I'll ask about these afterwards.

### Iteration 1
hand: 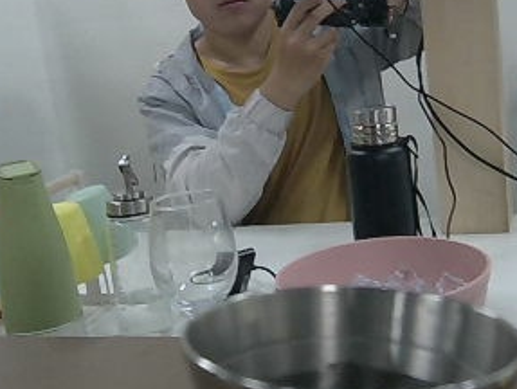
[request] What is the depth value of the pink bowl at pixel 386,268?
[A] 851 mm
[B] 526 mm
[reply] [A]
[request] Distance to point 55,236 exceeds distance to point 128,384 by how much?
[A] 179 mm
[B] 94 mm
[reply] [A]

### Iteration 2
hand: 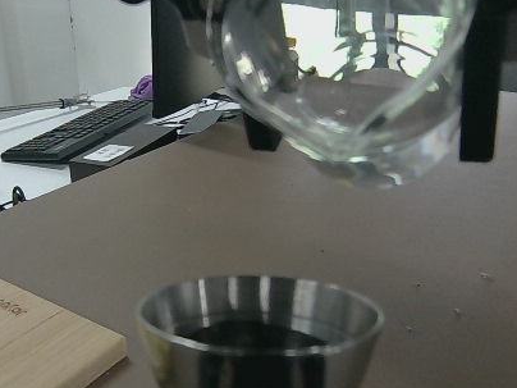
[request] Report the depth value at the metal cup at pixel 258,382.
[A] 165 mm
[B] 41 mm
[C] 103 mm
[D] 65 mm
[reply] [C]
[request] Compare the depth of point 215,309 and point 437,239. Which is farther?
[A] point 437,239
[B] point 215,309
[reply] [A]
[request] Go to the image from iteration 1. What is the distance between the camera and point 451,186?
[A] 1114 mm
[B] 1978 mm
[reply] [A]
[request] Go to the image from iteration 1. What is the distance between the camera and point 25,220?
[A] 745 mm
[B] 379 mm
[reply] [A]

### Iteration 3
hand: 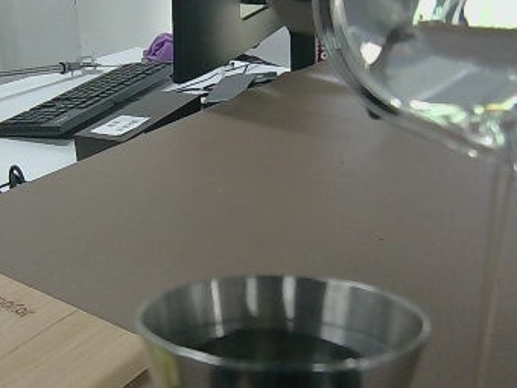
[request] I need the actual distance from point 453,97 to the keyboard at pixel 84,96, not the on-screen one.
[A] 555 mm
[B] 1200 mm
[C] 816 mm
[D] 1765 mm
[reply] [B]

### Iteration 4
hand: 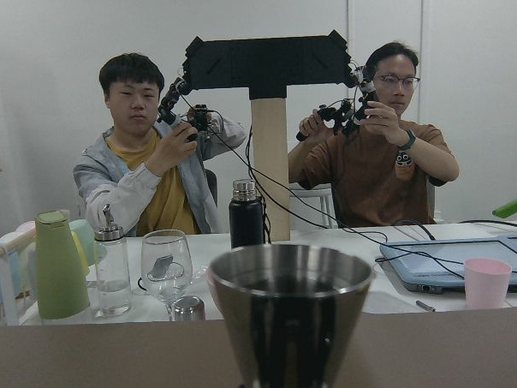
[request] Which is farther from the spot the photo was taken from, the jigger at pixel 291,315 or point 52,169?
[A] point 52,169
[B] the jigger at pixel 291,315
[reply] [A]
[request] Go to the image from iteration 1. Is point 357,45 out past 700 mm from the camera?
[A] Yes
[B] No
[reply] [A]
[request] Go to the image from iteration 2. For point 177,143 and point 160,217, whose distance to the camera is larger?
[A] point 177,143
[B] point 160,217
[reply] [A]
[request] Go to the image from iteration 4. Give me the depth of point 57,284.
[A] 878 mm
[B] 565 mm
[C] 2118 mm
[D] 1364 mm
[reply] [B]
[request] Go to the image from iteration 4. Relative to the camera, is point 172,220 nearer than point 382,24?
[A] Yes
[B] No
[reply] [A]
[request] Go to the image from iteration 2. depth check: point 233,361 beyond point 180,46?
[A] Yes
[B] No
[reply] [B]
